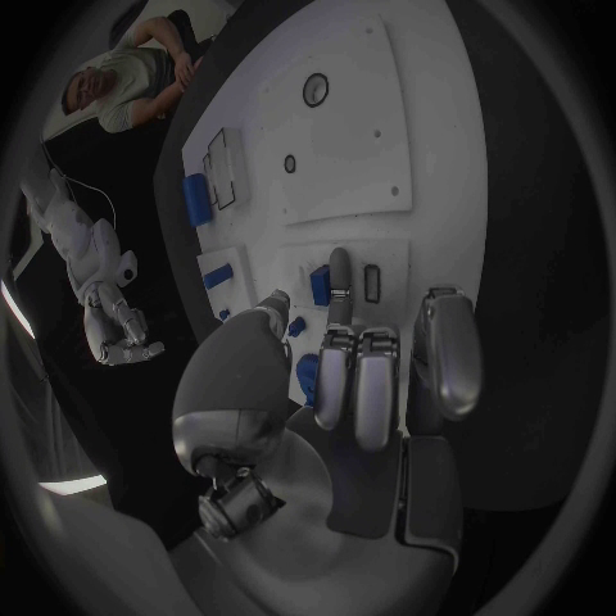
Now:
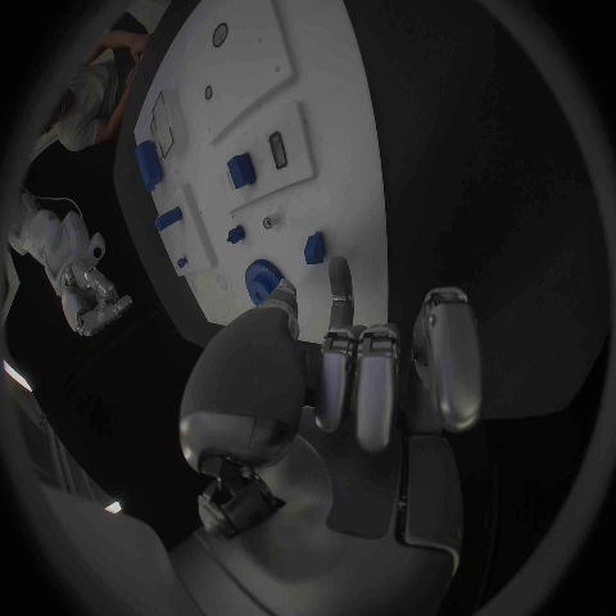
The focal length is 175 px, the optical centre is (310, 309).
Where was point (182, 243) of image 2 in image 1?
[229, 301]
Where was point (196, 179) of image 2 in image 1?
[256, 247]
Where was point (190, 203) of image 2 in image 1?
[245, 269]
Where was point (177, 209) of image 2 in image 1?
[228, 267]
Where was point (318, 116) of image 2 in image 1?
[422, 266]
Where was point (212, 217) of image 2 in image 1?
[269, 293]
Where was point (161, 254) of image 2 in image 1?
[196, 282]
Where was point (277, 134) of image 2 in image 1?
[375, 268]
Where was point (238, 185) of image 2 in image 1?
[318, 304]
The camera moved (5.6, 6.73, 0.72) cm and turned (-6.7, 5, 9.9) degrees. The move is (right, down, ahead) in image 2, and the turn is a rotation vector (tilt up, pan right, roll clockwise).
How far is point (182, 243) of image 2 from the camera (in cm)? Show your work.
In image 1: (229, 301)
Lens distortion: too large to triangulate
Depth ≈ 23.2 cm
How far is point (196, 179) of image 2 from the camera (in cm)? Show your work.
In image 1: (256, 247)
Lens distortion: too large to triangulate
Depth ≈ 17.2 cm
